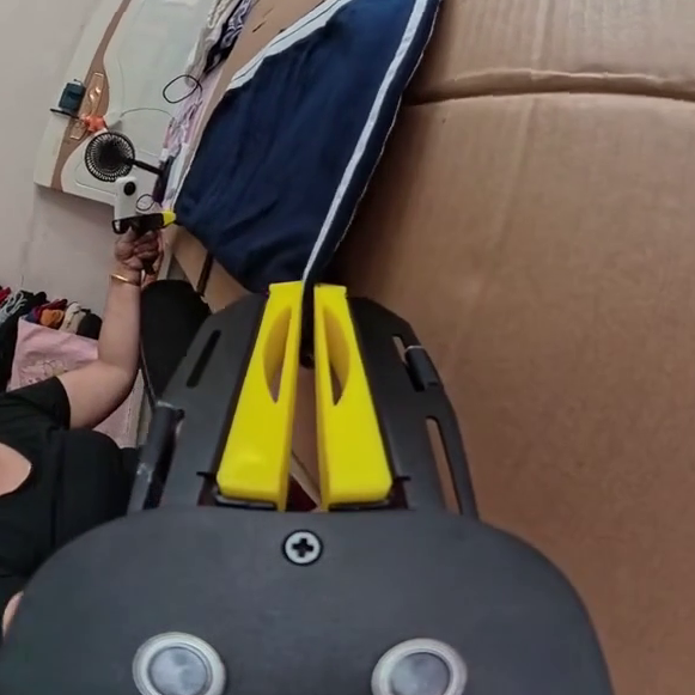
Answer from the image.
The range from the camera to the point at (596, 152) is 0.16 m.
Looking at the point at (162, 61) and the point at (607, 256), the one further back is the point at (162, 61).
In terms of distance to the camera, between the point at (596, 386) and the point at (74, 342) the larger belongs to the point at (74, 342).
